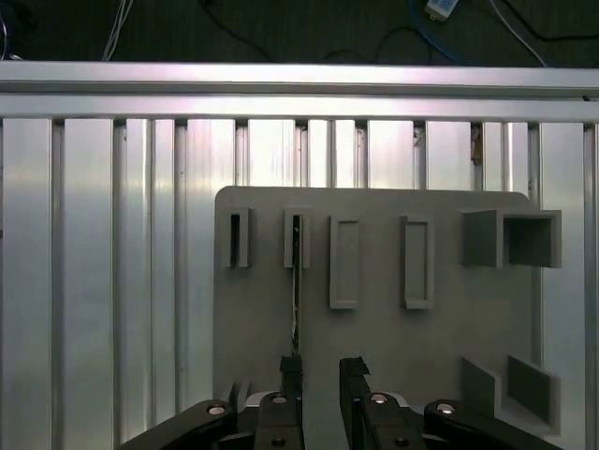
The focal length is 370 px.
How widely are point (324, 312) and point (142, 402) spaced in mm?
133

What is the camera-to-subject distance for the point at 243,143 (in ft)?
0.82

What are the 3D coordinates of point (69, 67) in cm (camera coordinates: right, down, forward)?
(-15.0, -10.6, 23.8)

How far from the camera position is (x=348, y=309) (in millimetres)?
237

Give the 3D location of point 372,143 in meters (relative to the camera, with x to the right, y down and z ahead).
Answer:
(0.049, -0.057, 0.248)

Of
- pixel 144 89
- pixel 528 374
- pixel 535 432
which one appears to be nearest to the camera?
pixel 535 432

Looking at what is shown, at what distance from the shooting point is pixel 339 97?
0.25 metres

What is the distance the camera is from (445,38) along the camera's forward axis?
1101mm

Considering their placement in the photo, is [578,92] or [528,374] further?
[578,92]

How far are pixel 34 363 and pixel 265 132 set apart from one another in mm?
213

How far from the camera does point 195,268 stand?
0.24 meters

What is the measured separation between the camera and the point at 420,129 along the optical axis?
0.26m

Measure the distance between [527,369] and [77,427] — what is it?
0.944 ft

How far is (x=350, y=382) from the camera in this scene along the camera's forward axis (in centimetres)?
12.9

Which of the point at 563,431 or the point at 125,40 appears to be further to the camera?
the point at 125,40

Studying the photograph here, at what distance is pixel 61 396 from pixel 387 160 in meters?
0.27

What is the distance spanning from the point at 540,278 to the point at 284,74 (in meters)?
0.22

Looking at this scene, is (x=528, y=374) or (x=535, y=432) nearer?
(x=535, y=432)

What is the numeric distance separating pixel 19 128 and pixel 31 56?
110.8 centimetres

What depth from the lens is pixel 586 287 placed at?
253mm

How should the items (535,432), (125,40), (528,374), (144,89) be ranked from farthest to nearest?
(125,40) > (144,89) > (528,374) > (535,432)

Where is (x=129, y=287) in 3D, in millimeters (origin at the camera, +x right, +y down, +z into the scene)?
(-111, 38, 242)

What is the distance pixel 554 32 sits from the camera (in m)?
1.12
